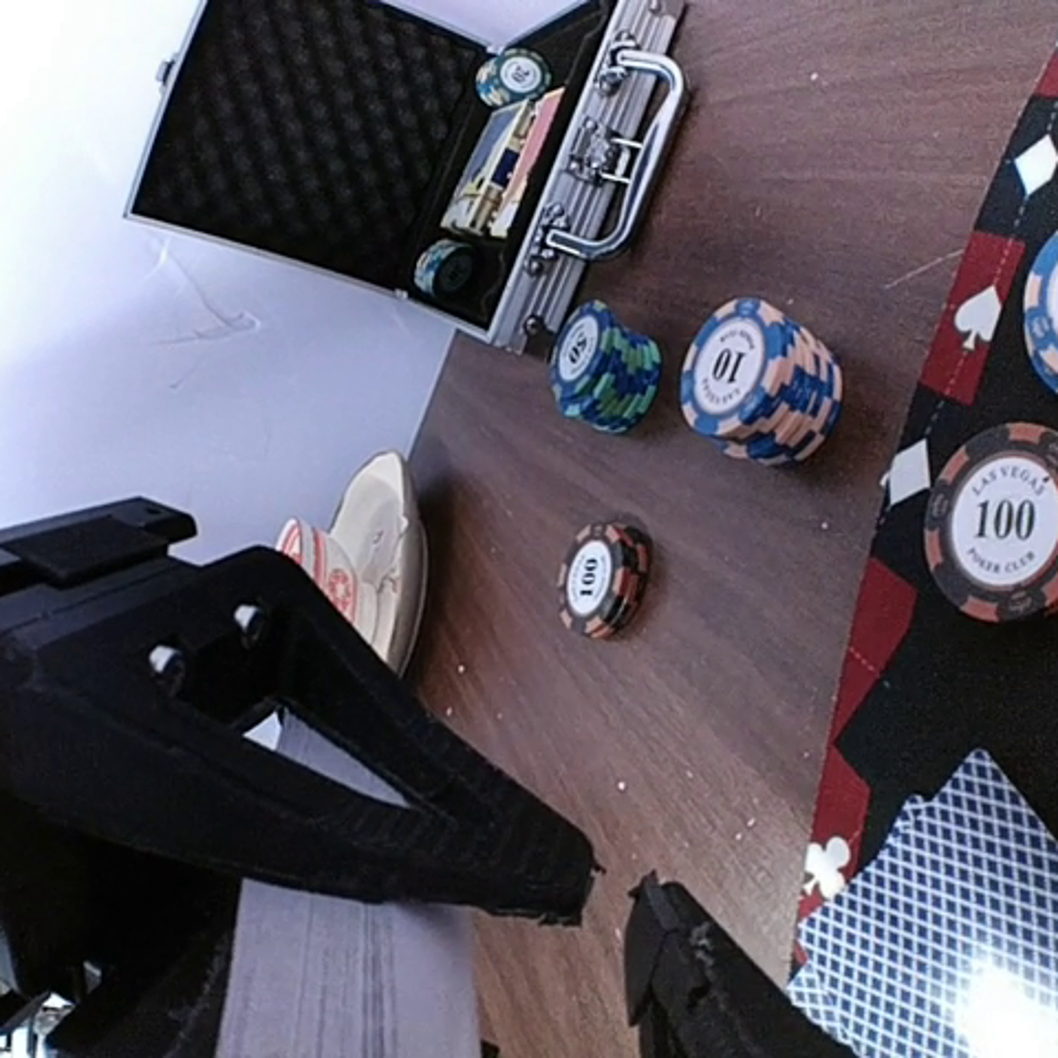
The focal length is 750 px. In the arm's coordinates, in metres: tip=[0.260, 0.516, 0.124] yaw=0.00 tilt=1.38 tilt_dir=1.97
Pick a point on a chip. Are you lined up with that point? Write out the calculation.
Chip: pixel (1015, 523)
Where the gripper would land if lowered vertically: (461, 923)
Error right in the picture ≈ 0.062 m
Error up in the picture ≈ 0.056 m
Picture right, in the arm's axes = (cos(yaw), sin(yaw)) = (cos(0.00), sin(0.00)) = (1.000, 0.000)
Picture up, in the arm's axes = (-sin(yaw), cos(yaw)) = (0.000, 1.000)
Move = error right × picture right + error up × picture up = 0.062 × (1.000, 0.000) + 0.056 × (0.000, 1.000) = (0.062, 0.056) m
Goal = tip + move = (0.260, 0.516) + (0.062, 0.056) = (0.322, 0.572) m
Length of the move = √(0.062² + 0.056²) = 0.084 m
Lined up (within 0.02 m)? 0.084 ≥ 0.02, so no
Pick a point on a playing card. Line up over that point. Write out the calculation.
Playing card: pixel (970, 942)
Where the gripper would land if lowered vertically: (461, 923)
Error right in the picture ≈ 0.017 m
Error up in the picture ≈ -0.013 m
Picture right, in the arm's axes = (cos(yaw), sin(yaw)) = (cos(0.00), sin(0.00)) = (1.000, 0.000)
Picture up, in the arm's axes = (-sin(yaw), cos(yaw)) = (0.000, 1.000)
Move = error right × picture right + error up × picture up = 0.017 × (1.000, 0.000) + (-0.013) × (0.000, 1.000) = (0.017, -0.013) m
Goal = tip + move = (0.260, 0.516) + (0.017, -0.013) = (0.277, 0.503) m
Length of the move = √(0.017² + (-0.013)²) = 0.021 m
Lined up before moving (within 0.02 m)? 0.021 ≥ 0.02, so no
